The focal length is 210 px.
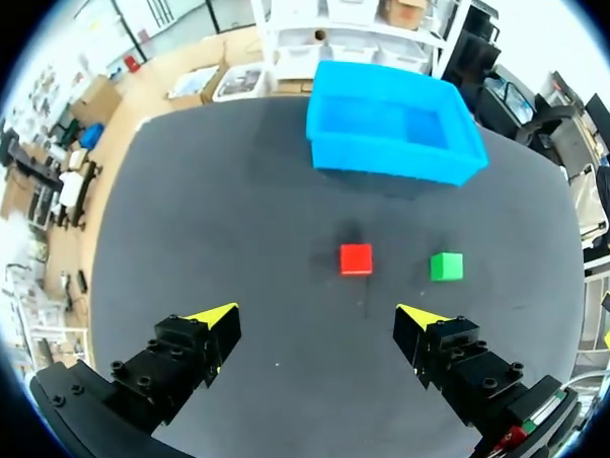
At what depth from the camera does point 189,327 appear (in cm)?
7.2

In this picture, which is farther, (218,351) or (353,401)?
(353,401)

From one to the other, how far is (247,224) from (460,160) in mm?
270

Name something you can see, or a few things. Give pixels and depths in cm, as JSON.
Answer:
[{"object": "red cube", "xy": [355, 258], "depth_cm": 20.9}, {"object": "green cube", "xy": [447, 266], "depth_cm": 19.7}, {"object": "box", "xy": [395, 122], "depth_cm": 28.7}]

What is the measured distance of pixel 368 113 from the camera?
293 millimetres

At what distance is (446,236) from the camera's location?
23.4 cm

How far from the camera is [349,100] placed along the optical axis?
0.990 ft

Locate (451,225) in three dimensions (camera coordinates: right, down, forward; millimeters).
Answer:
(195, -5, 238)

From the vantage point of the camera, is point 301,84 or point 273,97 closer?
point 273,97

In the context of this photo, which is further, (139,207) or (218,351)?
(139,207)

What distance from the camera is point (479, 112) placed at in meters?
0.69

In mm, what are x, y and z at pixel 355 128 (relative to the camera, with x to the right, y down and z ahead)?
(73, -150, 287)

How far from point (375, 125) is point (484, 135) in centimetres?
24.8

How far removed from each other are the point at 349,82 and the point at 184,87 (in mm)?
1452

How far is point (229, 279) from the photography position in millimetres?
240

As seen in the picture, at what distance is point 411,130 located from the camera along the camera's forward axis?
282 mm

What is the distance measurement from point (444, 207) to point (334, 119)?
0.674 ft

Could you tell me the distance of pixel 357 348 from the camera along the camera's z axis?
0.21 meters
